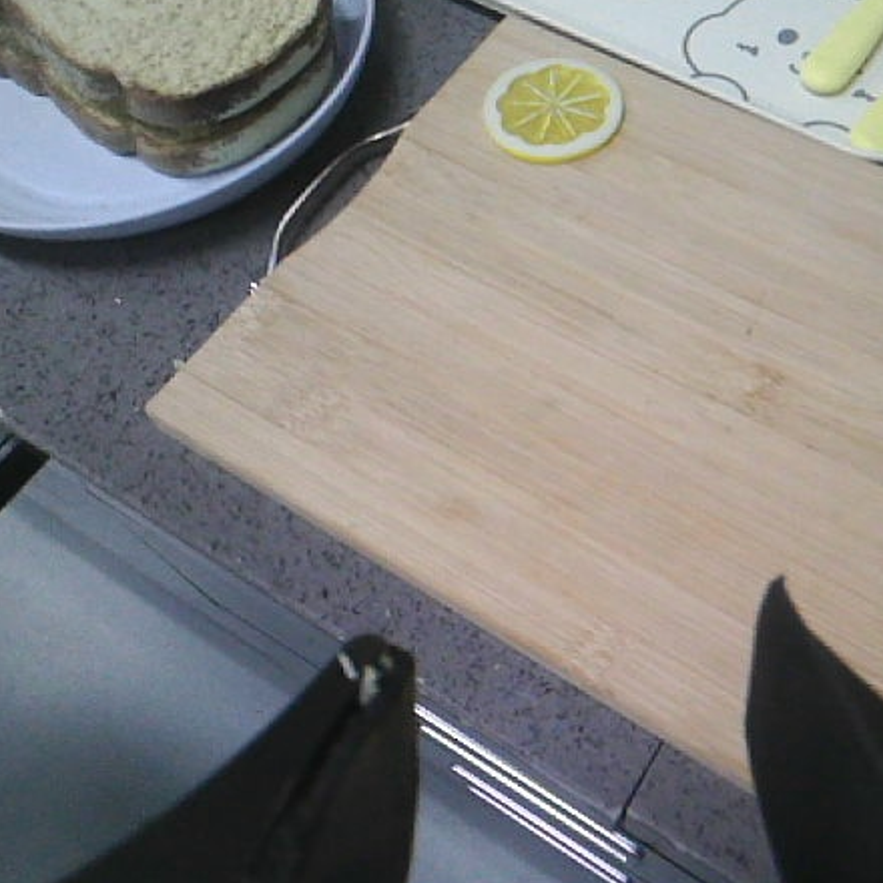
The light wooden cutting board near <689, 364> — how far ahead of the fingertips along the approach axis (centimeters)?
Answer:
Approx. 24.4 cm.
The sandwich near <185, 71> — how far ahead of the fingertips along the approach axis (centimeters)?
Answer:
Approx. 31.4 cm.
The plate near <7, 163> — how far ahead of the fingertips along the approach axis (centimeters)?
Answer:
Approx. 34.8 cm.
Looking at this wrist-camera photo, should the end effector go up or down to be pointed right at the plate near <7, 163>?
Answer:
In the picture, up.
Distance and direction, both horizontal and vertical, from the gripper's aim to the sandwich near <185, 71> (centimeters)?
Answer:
About 15.0 cm left and 6.6 cm up.
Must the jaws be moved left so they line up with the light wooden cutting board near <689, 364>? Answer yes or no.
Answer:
no
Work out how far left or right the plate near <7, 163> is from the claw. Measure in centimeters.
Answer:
24.5 cm left.
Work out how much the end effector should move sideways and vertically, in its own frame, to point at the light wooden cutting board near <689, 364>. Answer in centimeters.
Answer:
It's 4.3 cm right and 3.2 cm down.
